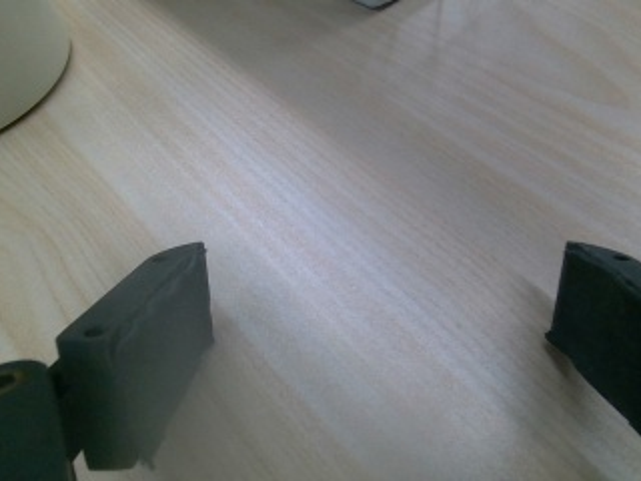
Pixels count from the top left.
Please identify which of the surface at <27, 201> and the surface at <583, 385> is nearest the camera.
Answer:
The surface at <583, 385>
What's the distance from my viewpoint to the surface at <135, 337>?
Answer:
Roughly 64 mm
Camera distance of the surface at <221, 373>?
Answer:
Roughly 98 mm
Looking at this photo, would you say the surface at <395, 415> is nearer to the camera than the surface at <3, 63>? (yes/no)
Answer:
Yes
